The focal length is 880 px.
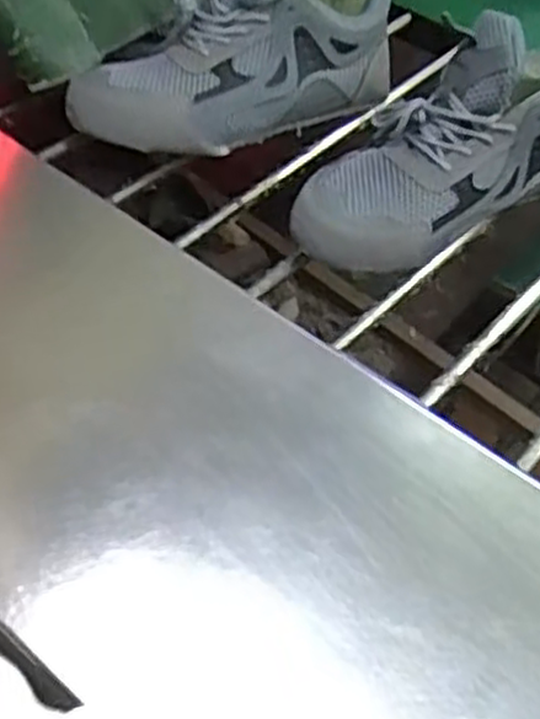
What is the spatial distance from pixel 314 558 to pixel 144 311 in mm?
197

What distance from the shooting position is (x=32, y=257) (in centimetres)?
59.4

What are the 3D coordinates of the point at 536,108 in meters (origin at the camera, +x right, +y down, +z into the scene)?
(0.182, -0.171, 0.587)

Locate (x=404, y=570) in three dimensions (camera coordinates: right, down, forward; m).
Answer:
(0.067, 0.106, 0.442)

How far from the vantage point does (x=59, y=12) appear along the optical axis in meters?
0.628

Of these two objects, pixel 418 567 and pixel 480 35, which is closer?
pixel 418 567

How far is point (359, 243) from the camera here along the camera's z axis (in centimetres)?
59.4

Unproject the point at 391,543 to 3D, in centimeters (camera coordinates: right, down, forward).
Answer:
(6.2, 9.4, 45.0)

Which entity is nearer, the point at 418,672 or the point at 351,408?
the point at 418,672

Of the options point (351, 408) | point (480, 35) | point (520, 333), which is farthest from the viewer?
point (520, 333)

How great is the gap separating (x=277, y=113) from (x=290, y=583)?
1.274 ft

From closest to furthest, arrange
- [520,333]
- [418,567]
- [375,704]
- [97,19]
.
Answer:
[375,704]
[418,567]
[97,19]
[520,333]

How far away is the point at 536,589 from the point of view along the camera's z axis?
437 millimetres

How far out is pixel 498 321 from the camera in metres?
0.596

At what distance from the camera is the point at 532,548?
0.453 m

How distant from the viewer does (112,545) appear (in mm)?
447

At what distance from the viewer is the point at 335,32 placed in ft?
2.213

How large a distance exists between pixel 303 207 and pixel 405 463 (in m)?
0.208

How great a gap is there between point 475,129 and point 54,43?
305mm

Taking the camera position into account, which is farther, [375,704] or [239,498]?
[239,498]

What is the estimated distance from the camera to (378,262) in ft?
1.989

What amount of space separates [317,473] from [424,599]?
0.086 meters

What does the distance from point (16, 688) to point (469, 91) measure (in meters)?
0.444
